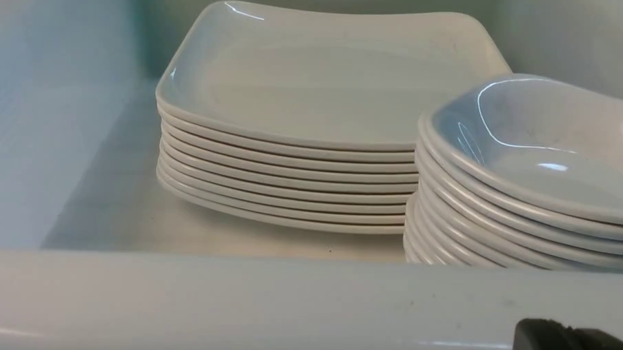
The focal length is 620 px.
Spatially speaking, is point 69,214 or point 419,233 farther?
point 69,214

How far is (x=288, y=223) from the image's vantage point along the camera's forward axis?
37.7 centimetres

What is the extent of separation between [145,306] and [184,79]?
1.086 ft

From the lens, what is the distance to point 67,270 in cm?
16.1

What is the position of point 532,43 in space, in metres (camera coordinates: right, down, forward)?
(0.176, -0.105, 0.497)

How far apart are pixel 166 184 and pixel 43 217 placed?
86 mm

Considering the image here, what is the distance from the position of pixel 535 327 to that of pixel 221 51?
1.467 feet

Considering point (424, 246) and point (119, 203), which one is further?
point (119, 203)

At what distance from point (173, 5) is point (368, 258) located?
1.052 feet

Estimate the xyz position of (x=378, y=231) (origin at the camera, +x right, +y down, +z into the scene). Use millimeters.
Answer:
(40, 34, 372)

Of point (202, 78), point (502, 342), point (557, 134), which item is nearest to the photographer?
point (502, 342)

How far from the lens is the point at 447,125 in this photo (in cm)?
28.9

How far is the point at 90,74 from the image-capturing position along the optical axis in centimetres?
49.2

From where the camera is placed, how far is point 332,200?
0.366m

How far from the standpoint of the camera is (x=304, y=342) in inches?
5.70

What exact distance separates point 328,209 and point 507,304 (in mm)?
225

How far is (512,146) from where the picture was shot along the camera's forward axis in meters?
0.303

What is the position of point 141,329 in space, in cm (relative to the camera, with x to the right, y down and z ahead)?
(-4.0, 3.7, 14.8)

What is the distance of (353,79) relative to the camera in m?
0.508

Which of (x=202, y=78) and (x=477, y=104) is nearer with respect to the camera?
(x=477, y=104)

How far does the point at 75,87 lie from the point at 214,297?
0.356m

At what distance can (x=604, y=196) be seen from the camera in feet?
0.873

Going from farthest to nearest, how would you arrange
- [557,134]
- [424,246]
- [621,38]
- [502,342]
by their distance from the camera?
1. [621,38]
2. [557,134]
3. [424,246]
4. [502,342]
